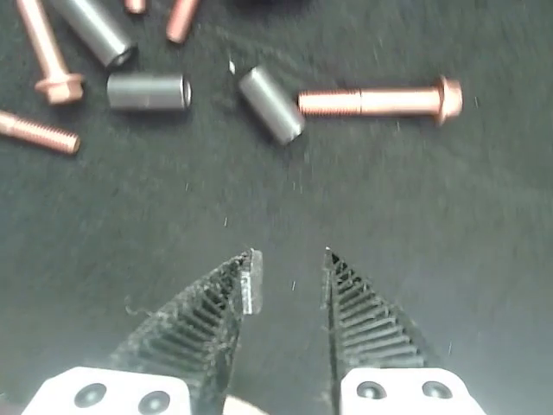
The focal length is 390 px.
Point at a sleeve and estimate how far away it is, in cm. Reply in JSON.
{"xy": [270, 104], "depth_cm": 18.5}
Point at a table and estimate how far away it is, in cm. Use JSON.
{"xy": [433, 216], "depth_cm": 21.3}
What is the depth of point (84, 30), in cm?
17.2
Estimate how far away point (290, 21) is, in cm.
18.5
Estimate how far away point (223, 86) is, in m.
0.193
